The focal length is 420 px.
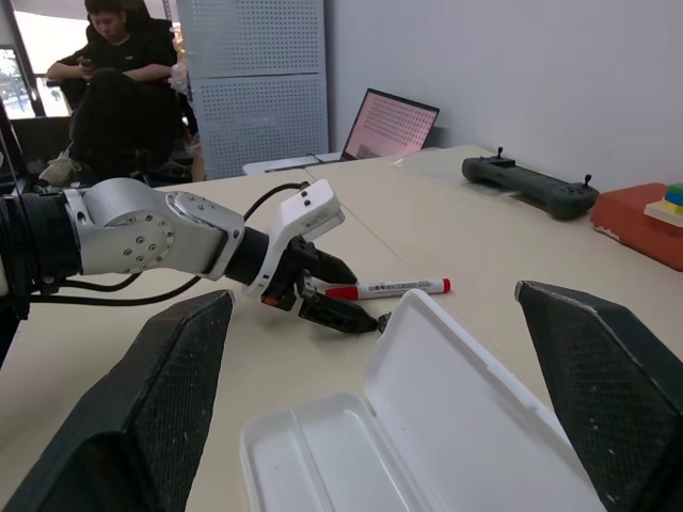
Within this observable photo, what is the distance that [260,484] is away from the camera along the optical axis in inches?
9.81

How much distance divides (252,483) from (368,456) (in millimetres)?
73

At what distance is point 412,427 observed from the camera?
0.264 metres

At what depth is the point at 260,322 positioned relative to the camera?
14.81 inches

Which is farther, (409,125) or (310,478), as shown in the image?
(409,125)

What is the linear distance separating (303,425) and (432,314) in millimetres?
117

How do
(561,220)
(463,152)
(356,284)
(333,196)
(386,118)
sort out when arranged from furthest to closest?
(386,118), (463,152), (561,220), (356,284), (333,196)

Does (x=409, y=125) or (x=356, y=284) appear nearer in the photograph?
(x=356, y=284)

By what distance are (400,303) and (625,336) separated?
214 mm

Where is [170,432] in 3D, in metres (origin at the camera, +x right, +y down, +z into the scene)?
(-0.026, 0.028, 0.066)

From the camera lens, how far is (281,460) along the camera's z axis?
26.3 centimetres

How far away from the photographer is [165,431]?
65 millimetres

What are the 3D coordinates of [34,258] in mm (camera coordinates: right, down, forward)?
(-184, 2, 254)

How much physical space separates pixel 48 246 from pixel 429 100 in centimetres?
94.5

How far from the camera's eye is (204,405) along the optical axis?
82 millimetres

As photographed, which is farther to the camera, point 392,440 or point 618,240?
point 618,240

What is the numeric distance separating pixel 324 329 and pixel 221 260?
0.108 m

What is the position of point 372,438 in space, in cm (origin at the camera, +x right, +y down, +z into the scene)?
(2.4, 12.0, 27.6)

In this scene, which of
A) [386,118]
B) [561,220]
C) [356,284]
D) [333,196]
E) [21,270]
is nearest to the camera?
[21,270]

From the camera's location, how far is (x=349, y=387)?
1.025ft

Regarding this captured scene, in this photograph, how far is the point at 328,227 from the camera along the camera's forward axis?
13.58 inches

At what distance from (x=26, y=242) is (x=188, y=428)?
0.242 meters

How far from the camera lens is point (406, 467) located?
25.5 centimetres
